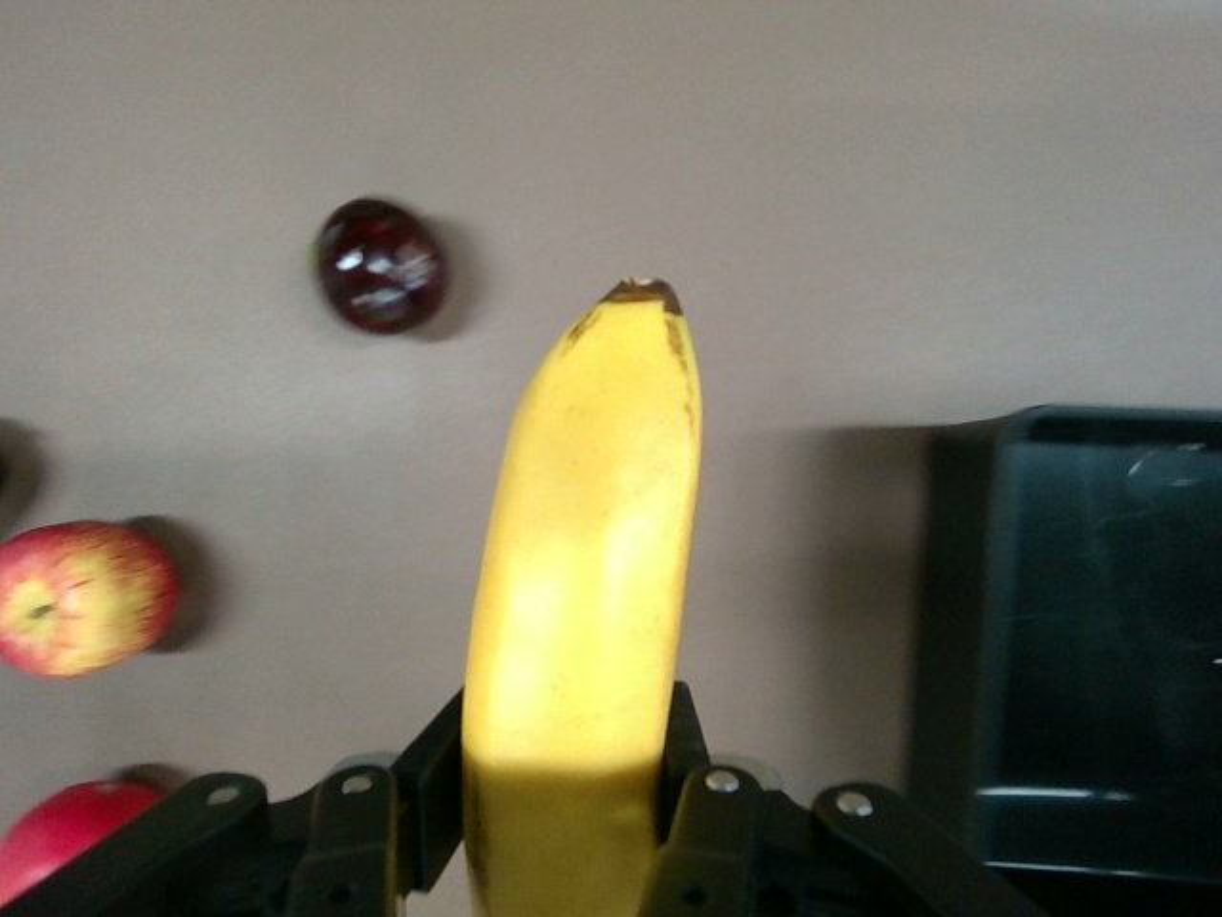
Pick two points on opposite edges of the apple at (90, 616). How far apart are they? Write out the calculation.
True size ≈ 7.0 cm
Edge pixels: (90, 520), (90, 671)
Size in pixels = 671 − 520 = 151 px
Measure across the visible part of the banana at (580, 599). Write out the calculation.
True size ≈ 3.5 cm
Edge pixels: (479, 588), (680, 611)
Size in pixels = √((680 − 479)² + (611 − 588)²) = 202 px
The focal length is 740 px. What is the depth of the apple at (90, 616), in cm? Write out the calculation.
Depth = focal length × true size ÷ size in pixels = 740 × 7.0 ÷ 151 = 34.3 cm
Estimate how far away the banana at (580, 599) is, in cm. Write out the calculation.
Depth = focal length × true size ÷ size in pixels = 740 × 3.5 ÷ 202 = 12.8 cm
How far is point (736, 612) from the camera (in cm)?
37.2
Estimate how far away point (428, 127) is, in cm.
36.3
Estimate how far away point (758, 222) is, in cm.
35.7
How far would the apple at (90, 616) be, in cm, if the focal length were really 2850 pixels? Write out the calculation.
Depth = focal length × true size ÷ size in pixels = 2850 × 7.0 ÷ 151 = 132.1 cm
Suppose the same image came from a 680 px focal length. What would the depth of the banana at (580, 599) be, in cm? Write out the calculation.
Depth = focal length × true size ÷ size in pixels = 680 × 3.5 ÷ 202 = 11.8 cm
